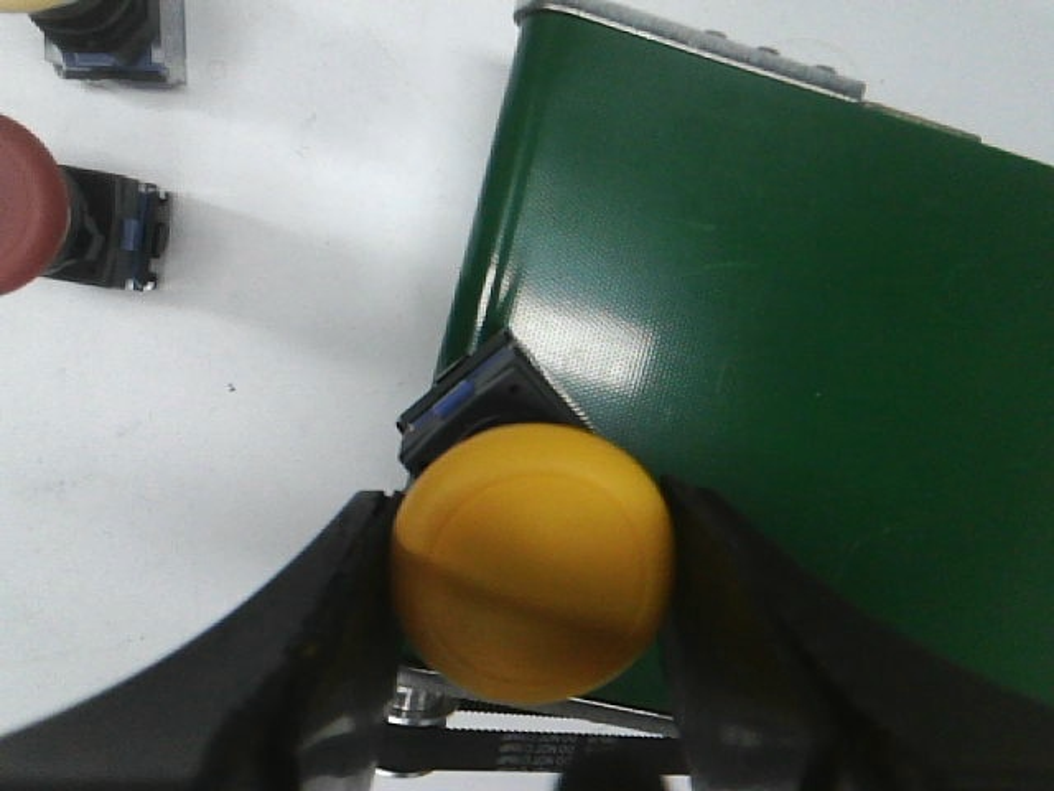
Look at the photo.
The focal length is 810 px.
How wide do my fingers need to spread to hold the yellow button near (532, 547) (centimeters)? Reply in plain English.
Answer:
About 3.9 centimeters.
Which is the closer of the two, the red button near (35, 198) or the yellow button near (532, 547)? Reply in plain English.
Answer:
The yellow button, it seems.
